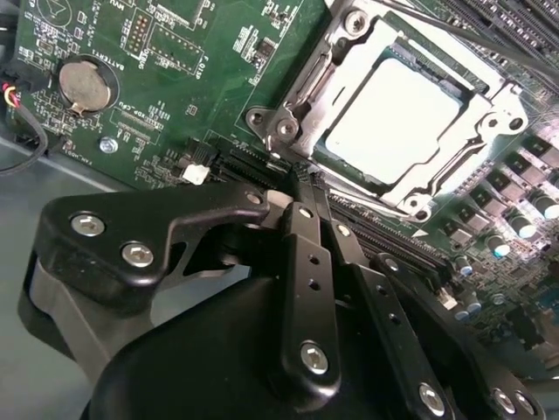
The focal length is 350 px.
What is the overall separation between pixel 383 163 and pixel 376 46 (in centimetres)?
4.7

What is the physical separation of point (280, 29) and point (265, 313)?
0.104 meters

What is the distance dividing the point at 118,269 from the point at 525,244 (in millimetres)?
199

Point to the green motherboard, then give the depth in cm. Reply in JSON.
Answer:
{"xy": [175, 96], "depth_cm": 14.4}

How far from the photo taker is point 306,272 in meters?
0.085

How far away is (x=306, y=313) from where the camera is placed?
72 millimetres

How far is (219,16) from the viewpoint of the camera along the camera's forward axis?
127mm

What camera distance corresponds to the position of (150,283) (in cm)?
6.7

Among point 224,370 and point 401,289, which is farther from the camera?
point 401,289

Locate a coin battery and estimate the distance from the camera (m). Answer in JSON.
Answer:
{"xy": [86, 85], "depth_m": 0.137}

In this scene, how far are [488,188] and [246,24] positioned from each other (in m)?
0.131

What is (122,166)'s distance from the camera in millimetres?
164

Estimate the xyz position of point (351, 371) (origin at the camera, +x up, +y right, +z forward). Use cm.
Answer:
(-3.4, 1.5, 7.2)

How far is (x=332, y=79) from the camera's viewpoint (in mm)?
132

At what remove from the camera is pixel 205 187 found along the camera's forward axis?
0.103 meters

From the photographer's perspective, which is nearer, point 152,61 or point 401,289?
point 401,289

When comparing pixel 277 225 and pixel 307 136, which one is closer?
pixel 277 225

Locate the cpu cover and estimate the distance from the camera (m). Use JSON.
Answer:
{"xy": [455, 171], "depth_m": 0.153}

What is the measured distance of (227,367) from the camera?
6.2 centimetres

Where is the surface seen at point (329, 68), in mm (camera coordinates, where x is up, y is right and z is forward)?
(52, 20, 130)
